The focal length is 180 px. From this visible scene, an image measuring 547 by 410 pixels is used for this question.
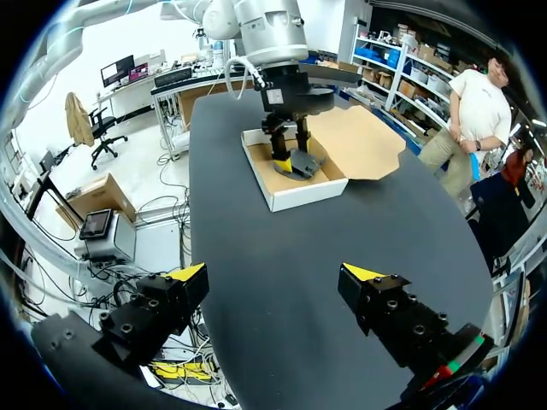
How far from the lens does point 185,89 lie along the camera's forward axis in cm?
103.3

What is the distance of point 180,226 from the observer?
1.050 m

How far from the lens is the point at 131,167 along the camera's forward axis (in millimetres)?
1428

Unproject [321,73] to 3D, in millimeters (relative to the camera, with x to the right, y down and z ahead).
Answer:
(552, -1568, 1675)

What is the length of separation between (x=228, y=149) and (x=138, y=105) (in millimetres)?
3404

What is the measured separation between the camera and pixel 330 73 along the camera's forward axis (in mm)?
1691

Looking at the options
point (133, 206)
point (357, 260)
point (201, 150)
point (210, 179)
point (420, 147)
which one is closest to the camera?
point (357, 260)

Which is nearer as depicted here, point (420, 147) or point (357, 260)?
point (357, 260)

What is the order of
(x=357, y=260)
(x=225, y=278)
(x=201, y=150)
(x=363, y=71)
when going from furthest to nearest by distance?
(x=363, y=71)
(x=201, y=150)
(x=357, y=260)
(x=225, y=278)

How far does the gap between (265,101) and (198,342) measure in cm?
98.8

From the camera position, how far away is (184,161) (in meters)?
1.481

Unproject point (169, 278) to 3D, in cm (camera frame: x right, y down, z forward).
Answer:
(-5.1, 3.5, 7.1)

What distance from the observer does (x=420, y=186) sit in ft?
1.230

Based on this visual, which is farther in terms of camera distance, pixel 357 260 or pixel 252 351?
pixel 357 260

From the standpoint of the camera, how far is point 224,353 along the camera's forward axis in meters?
0.154

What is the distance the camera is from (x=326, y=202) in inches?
12.20

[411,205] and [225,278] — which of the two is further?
[411,205]

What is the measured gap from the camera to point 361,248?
0.258m

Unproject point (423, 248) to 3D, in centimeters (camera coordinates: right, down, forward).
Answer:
(29.3, 8.4, 25.9)

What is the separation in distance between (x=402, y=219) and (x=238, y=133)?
1.419 ft

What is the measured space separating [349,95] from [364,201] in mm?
2938

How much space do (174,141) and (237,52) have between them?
1984 millimetres

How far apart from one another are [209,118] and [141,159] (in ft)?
5.339
